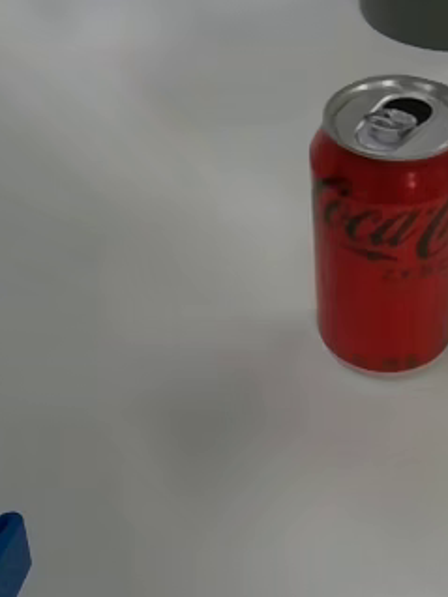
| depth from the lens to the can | 0.267 metres |
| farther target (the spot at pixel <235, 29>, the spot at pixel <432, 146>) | The spot at pixel <235, 29> |
